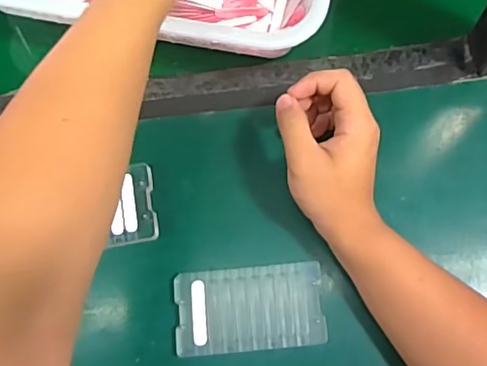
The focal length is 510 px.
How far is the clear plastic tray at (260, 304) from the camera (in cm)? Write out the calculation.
Opposite edges: (177, 317), (321, 304)
Actual span ≈ 12.1 cm
Apparent span = √((321 − 177)² + (317 − 304)²) = 145 px
Distance = focal length × actual span ÷ apparent span = 510 × 12.1 ÷ 145 = 42.6 cm
